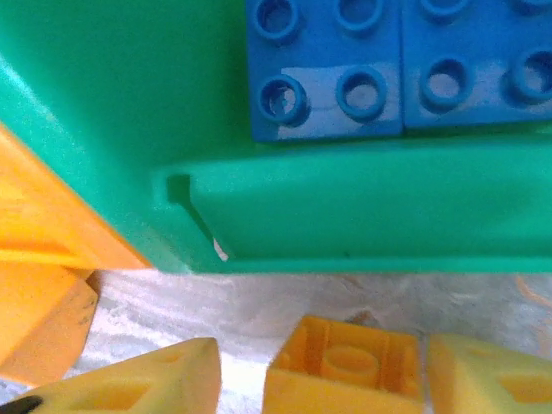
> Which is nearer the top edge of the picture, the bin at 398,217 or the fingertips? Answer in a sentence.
The bin at 398,217 is nearer the top of the picture than the fingertips.
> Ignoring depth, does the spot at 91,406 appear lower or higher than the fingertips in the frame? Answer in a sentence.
In the frame, the spot at 91,406 appears lower than the fingertips.
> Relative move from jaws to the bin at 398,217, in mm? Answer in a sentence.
It needs 11 mm to the right, 45 mm up and 17 mm back.
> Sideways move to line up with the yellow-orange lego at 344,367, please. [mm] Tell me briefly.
Close to 4 mm to the right.
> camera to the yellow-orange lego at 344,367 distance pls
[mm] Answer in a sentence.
It's roughly 86 mm from the lens.
